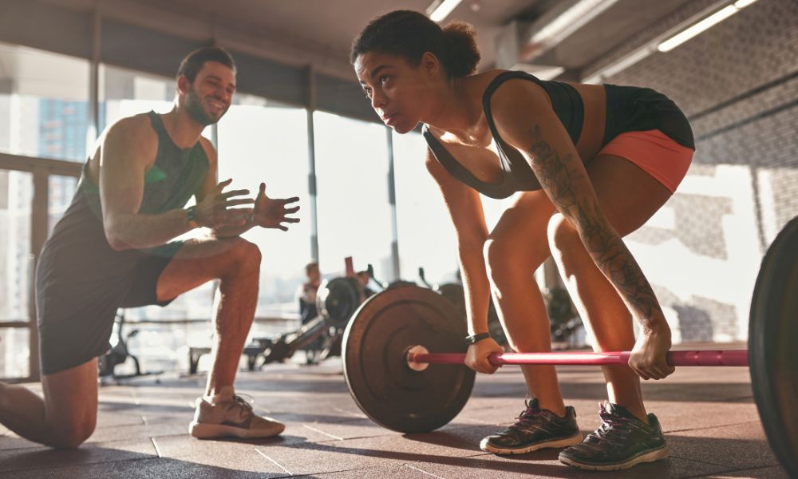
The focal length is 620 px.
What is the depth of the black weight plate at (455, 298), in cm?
500.0
